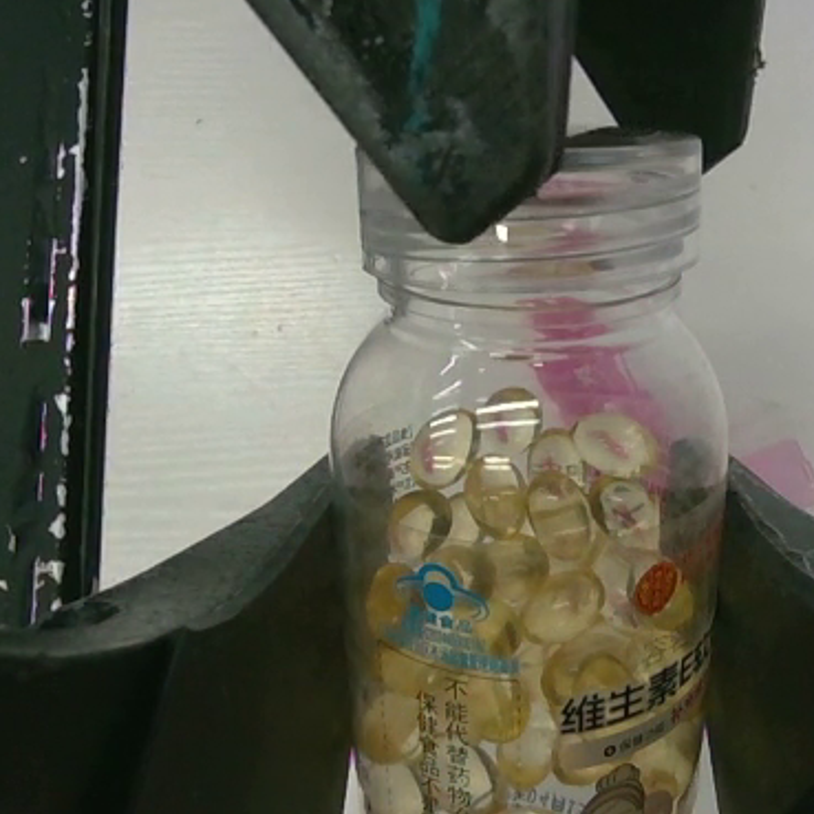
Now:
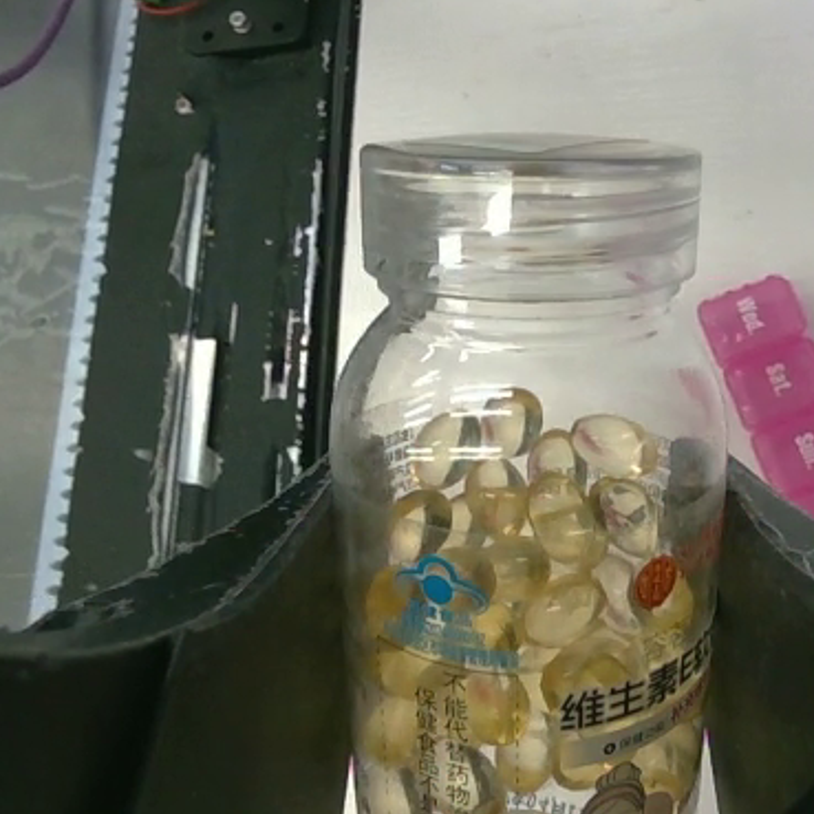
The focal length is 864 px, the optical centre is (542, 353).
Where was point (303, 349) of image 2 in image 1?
[70, 285]
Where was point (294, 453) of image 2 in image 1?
[62, 401]
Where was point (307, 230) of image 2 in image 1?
[72, 149]
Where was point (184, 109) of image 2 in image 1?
out of view
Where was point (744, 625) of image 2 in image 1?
on the gripper
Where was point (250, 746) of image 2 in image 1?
on the gripper
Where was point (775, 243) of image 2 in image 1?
hidden
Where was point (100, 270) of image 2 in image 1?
out of view
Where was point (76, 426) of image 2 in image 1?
out of view
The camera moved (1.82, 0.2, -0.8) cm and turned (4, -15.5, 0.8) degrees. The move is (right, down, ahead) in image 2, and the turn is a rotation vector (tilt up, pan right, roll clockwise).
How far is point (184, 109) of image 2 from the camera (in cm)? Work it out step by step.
In image 1: out of view, so can't triangulate
Estimated depth ≈ 44.6 cm
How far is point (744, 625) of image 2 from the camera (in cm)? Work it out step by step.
In image 1: it moves with the camera, so can't triangulate
Estimated depth ≈ 9.9 cm
